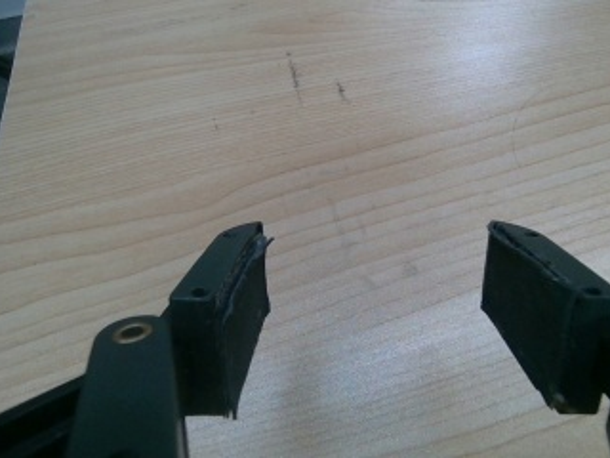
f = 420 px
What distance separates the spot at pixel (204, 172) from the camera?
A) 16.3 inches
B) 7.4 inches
B
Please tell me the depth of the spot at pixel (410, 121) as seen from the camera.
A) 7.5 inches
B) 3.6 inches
A
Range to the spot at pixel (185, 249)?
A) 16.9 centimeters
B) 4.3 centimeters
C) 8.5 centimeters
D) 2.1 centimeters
A
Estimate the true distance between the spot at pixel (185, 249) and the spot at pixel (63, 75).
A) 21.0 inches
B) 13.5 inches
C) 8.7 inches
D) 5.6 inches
D
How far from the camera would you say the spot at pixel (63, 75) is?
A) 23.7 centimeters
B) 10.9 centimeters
A
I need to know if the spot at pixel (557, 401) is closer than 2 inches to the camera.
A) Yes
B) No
B
